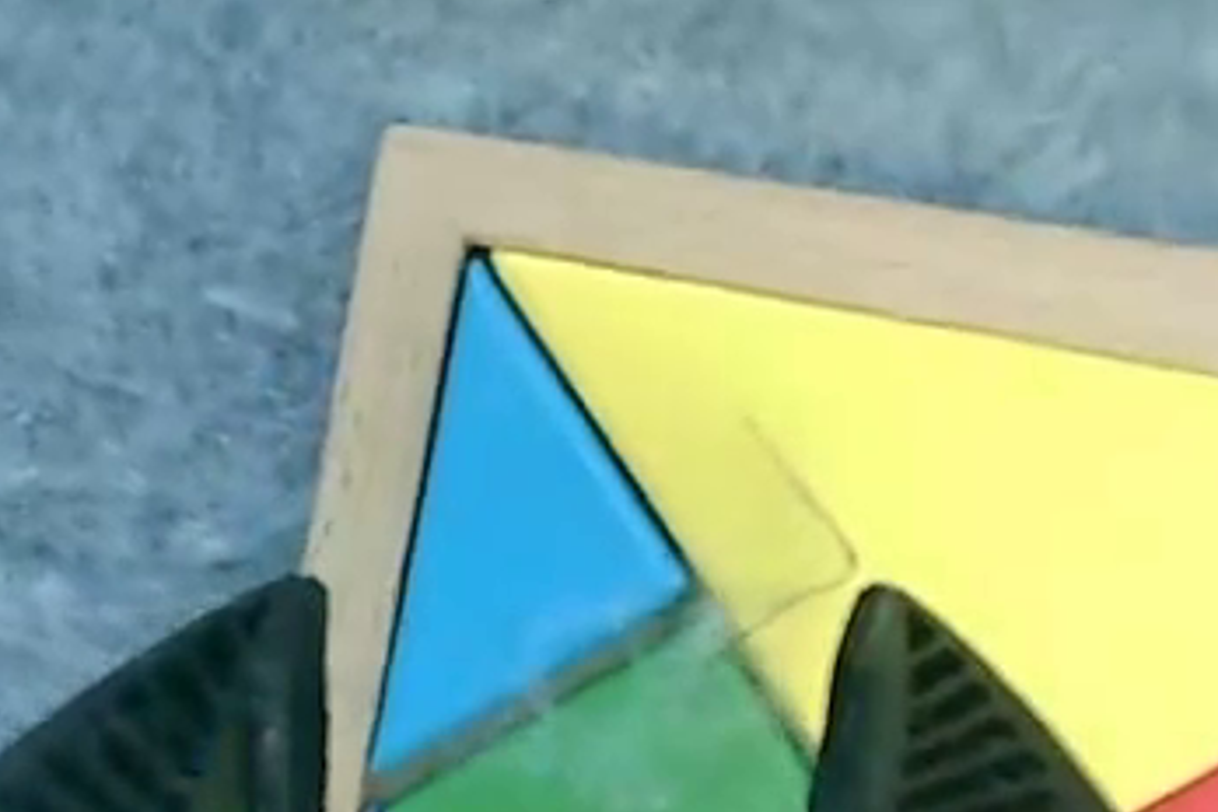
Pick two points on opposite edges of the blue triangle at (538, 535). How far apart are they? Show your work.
True span: about 2.4 cm
Edge pixels: (421, 513), (679, 563)
Span in pixels = sqrt((679 - 421)^2 + (563 - 513)^2) = 263 px
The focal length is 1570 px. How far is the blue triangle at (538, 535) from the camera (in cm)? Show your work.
Depth = focal length * true span / span in pixels = 1570 * 2.4 / 263 = 14.3 cm
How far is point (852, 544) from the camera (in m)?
0.14
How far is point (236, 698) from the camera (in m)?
0.11
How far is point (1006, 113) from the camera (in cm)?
14.0
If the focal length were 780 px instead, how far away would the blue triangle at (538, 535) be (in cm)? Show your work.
Depth = focal length * true span / span in pixels = 780 * 2.4 / 263 = 7.1 cm
